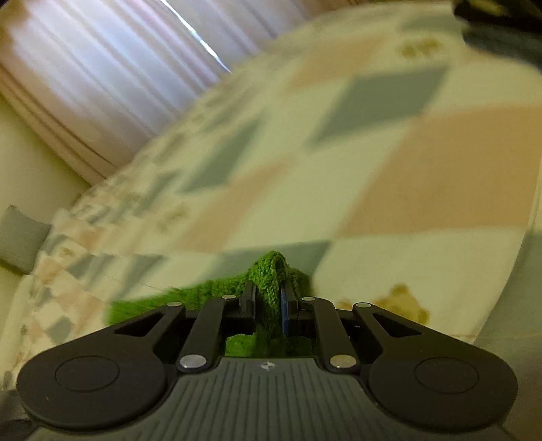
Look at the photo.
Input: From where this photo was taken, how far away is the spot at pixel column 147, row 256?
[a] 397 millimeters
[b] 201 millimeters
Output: a
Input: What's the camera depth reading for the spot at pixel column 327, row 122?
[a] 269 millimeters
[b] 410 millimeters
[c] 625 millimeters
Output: a
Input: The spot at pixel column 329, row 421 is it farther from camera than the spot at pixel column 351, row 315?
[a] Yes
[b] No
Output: b
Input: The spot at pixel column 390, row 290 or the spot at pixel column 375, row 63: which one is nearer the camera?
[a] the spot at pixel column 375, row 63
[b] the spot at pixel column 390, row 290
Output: b
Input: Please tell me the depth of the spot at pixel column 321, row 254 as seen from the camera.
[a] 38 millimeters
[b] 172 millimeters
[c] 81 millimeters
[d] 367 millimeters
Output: b
